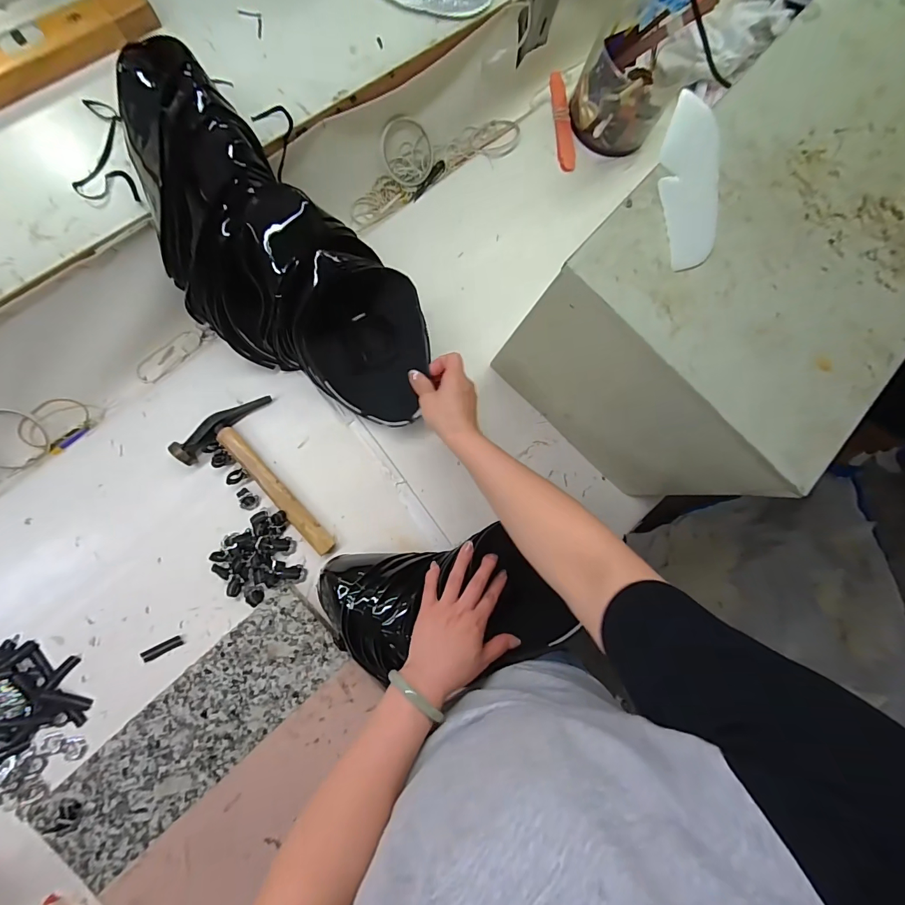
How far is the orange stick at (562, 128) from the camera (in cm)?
68.8
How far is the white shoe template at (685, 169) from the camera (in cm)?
38.1
